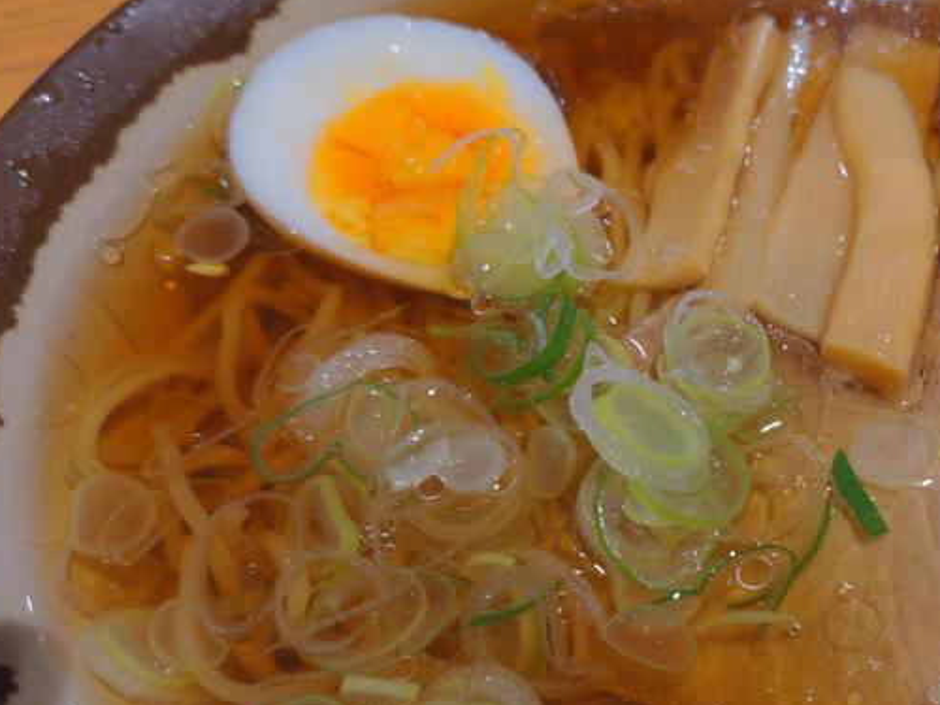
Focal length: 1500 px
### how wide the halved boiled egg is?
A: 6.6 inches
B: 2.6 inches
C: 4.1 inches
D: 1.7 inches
D

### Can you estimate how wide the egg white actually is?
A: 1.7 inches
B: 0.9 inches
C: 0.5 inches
A

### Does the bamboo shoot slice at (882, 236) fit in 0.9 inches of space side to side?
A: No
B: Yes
B

